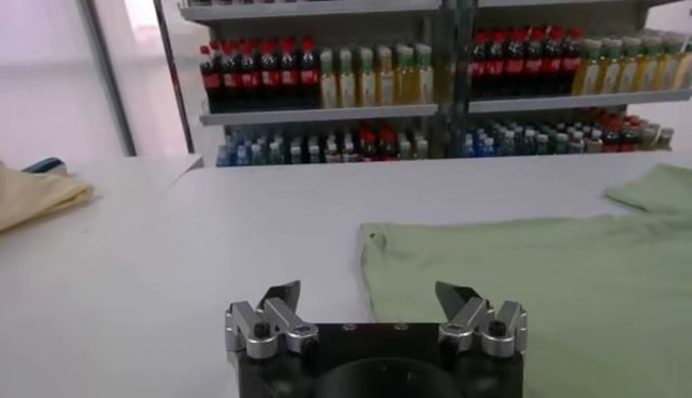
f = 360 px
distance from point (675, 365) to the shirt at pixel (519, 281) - 0.112 metres
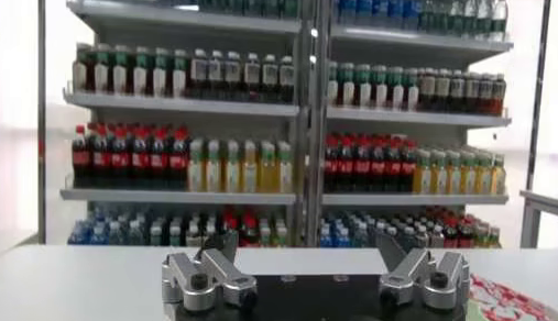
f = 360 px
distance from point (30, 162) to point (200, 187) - 1.163 metres
